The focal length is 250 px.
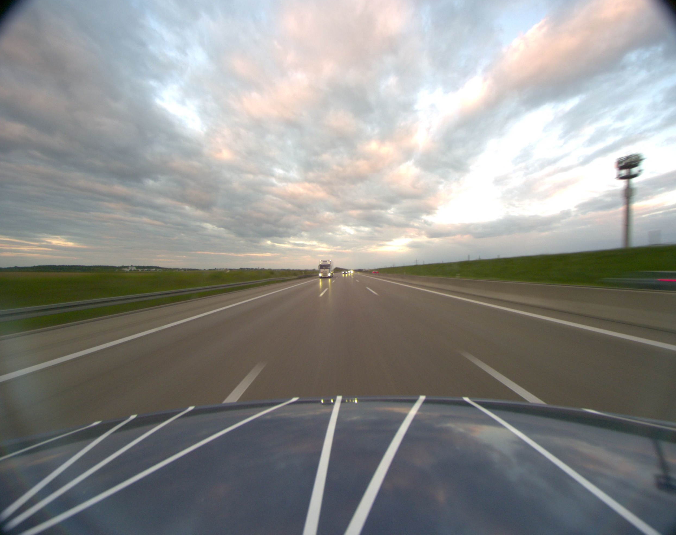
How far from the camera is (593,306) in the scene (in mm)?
6833

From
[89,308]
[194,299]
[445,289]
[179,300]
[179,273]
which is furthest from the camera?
[179,273]

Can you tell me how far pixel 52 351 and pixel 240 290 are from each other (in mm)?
15642

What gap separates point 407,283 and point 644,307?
67.8 feet

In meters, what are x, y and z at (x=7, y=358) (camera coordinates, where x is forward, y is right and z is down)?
(5.25, -7.03, 1.93)

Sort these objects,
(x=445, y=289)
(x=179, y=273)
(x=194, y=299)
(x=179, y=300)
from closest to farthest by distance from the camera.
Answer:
(x=179, y=300)
(x=194, y=299)
(x=445, y=289)
(x=179, y=273)

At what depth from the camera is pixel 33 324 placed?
7439 mm

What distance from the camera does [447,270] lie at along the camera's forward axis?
70422mm

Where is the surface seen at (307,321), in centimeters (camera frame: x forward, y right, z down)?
(811, -101, 180)

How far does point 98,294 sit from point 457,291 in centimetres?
1883

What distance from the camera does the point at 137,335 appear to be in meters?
7.00

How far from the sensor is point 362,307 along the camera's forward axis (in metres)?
10.9

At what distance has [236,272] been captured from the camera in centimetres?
2979

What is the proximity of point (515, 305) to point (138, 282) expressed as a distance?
1955 cm

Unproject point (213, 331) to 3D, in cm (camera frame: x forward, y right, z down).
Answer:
(720, -366, 186)

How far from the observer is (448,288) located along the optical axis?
53.0 feet

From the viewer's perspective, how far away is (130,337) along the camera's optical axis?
6680 millimetres

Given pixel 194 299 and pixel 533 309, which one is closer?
pixel 533 309

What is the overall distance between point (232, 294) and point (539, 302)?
61.3 ft

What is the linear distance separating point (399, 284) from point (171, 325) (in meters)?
21.3

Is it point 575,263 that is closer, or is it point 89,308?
point 89,308

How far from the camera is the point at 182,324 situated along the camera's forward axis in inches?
324
